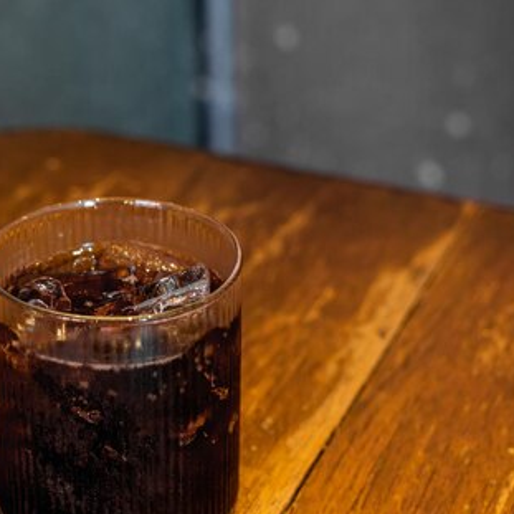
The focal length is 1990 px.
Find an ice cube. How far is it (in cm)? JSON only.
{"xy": [174, 291], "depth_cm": 63.9}
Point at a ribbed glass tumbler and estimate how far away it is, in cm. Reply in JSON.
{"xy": [114, 394], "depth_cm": 61.0}
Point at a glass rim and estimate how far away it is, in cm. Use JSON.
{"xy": [116, 316], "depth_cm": 61.2}
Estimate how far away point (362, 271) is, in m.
0.836
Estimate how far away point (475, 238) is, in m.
0.873
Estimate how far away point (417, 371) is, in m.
0.754
